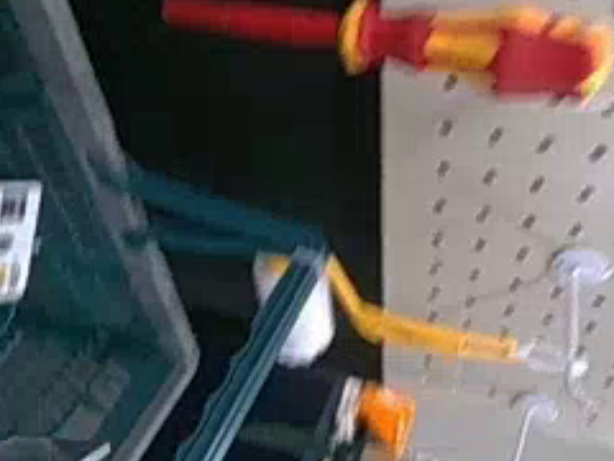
Give the depth of pixel (78, 395) relative to the camera.
Answer:
Approximately 39.5 cm
Determine the distance from pixel (78, 395) to pixel (246, 393).
Answer:
Approximately 22.1 cm
Quick one: depth of pixel (246, 393)?
Answer:
Approximately 21.9 cm
Distance of pixel (489, 198) from the lens?
Answer:
Approximately 33.9 cm
Give me the direct distance from pixel (290, 52) to pixel (303, 60).
Answer:
Approximately 0.9 cm
am i right that pixel (576, 44) is further from camera than pixel (364, 428)
Answer:
No
Pixel (290, 52): more than 20 cm from the lens or not?
Answer:
Yes
the depth at pixel (303, 60)?
Answer:
Approximately 34.8 cm
